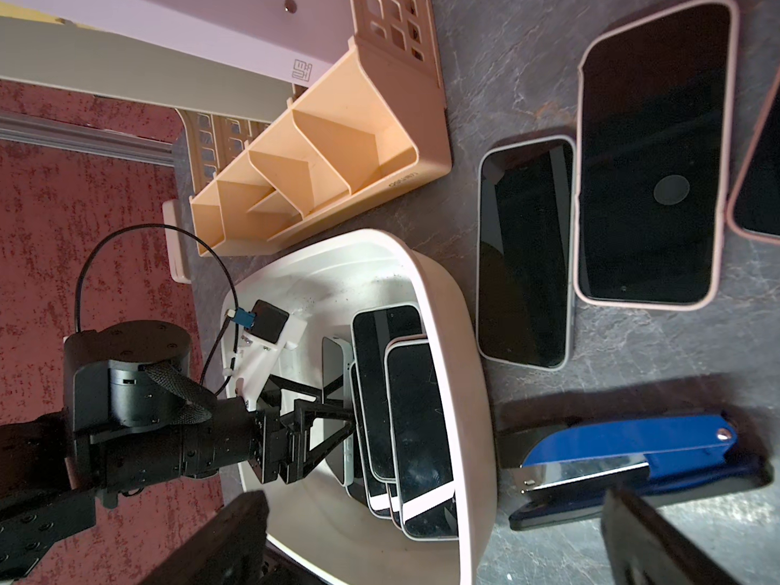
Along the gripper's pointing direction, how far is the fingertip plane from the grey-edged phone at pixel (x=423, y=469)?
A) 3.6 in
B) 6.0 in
B) 6.0 in
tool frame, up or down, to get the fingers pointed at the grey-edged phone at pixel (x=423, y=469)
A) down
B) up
A) down
